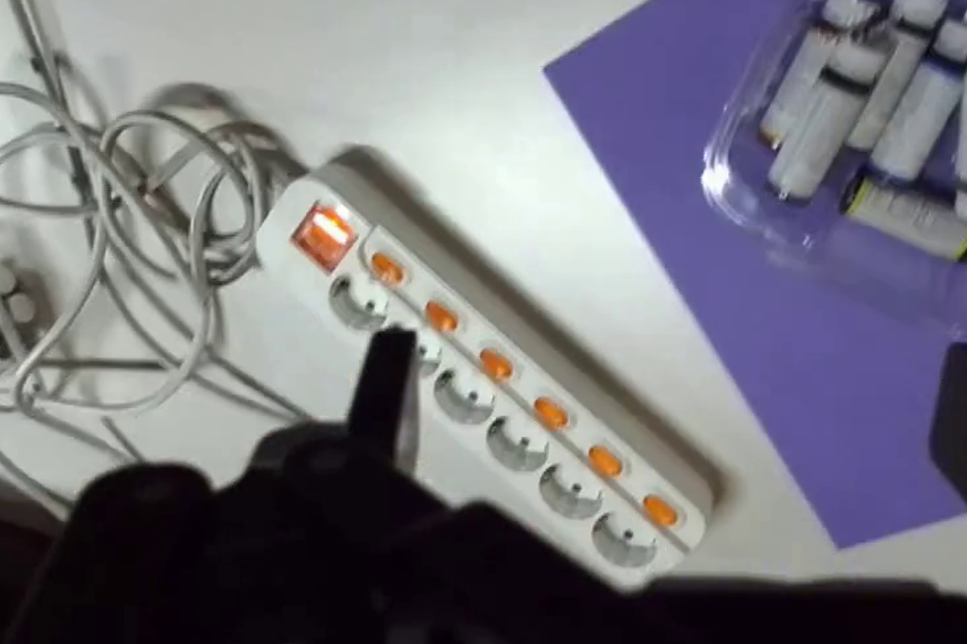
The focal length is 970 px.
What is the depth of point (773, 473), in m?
0.564
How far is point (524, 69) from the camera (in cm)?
52.7
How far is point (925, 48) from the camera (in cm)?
42.6
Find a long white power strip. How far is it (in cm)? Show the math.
Position in the image: (610, 490)
Endpoints: (281, 195), (679, 559)
Apparent size = √((679 - 281)² + (559 - 195)²) = 539 px
Physical size ≈ 31.4 cm
Distance from the camera = focal length × physical size / apparent size = 970 × 31.4 / 539 = 56.5 cm
